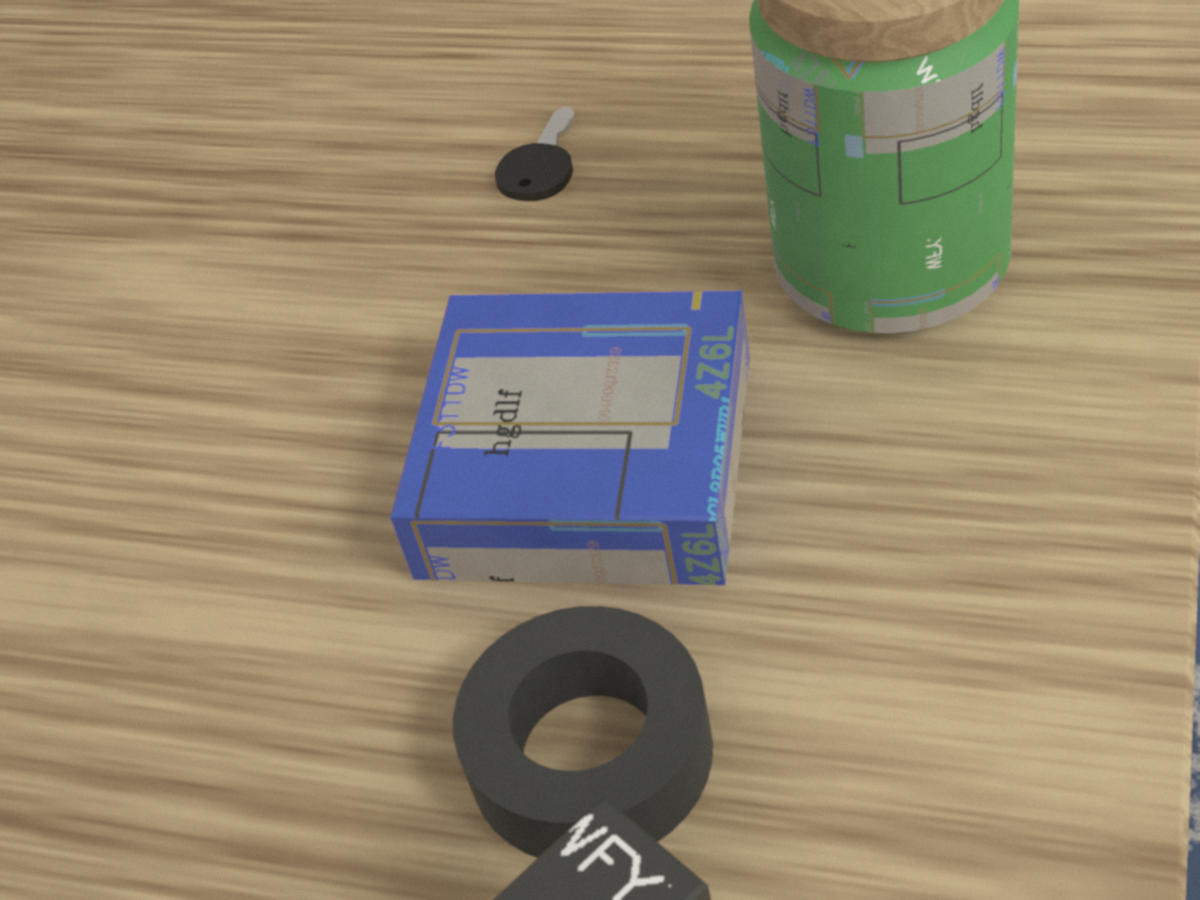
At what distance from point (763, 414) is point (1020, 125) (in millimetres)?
137

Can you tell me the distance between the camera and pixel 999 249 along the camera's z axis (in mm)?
477

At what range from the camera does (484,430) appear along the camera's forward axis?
450 millimetres

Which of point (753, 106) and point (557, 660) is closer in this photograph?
point (557, 660)

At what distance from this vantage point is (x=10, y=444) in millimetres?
512

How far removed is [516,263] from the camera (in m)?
0.531

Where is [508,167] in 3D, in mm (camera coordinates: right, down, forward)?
(-29, -89, 556)

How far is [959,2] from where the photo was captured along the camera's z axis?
410 millimetres

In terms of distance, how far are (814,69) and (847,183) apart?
0.033 m

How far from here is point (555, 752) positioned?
416mm

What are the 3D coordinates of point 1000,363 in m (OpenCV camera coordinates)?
(0.107, -0.023, 0.476)

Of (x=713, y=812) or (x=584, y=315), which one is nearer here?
(x=713, y=812)

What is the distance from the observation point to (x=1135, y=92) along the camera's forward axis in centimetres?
54.1

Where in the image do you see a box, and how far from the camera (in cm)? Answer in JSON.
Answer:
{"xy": [578, 440], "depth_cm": 44.3}

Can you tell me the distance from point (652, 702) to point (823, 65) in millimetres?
157

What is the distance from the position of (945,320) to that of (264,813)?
0.220 m

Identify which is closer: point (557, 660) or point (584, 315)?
point (557, 660)

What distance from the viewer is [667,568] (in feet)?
1.434

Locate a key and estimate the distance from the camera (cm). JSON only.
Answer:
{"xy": [538, 164], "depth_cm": 55.5}
